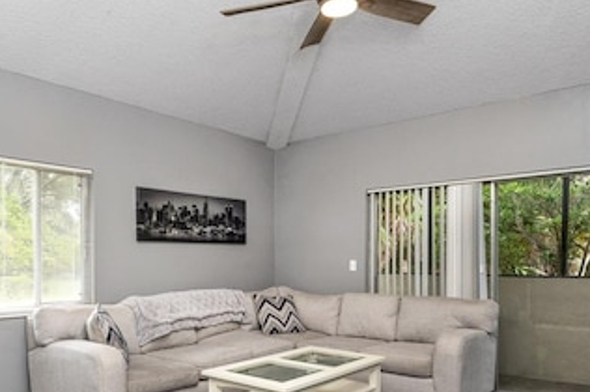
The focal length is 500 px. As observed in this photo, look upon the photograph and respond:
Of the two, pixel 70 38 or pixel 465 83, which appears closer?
pixel 70 38

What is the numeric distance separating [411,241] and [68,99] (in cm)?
349

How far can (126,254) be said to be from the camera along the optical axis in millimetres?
4354

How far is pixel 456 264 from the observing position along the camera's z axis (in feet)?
16.1

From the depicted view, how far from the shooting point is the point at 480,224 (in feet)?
15.9

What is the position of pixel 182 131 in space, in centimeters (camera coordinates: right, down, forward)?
(-116, -62, 503)

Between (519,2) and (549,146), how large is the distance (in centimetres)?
175

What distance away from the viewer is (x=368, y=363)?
3.35 meters

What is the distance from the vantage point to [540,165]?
460 cm

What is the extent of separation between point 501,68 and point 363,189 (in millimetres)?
1852

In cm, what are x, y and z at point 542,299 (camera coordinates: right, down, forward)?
(268, 119, 575)

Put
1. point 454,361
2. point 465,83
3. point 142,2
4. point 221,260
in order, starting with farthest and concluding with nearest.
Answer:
point 221,260 → point 465,83 → point 454,361 → point 142,2

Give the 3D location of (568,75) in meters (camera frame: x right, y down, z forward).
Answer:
(2.06, -0.88, 4.31)

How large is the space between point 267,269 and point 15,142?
3.25 metres

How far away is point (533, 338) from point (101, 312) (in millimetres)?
4620

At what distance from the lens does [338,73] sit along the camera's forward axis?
4235mm

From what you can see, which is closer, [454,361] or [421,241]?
[454,361]

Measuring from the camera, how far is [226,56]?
12.4 ft

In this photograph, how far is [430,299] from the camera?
467 centimetres

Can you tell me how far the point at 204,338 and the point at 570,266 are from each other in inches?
164

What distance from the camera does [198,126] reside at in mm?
5236

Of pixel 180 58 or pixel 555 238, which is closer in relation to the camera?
pixel 180 58

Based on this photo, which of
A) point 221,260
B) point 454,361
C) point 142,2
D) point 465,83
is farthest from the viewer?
point 221,260
